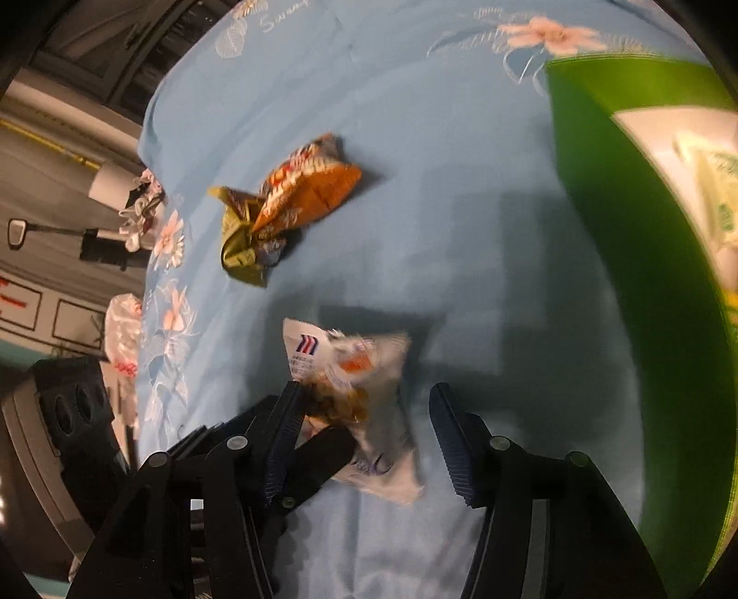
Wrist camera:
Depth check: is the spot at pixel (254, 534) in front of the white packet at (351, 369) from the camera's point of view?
yes
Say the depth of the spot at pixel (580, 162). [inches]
3.1 in
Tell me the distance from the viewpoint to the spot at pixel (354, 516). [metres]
0.127 m
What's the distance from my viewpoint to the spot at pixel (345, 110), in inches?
8.8 in
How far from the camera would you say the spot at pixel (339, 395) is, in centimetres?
11.4 cm
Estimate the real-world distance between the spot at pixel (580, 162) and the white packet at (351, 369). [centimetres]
13.0 cm
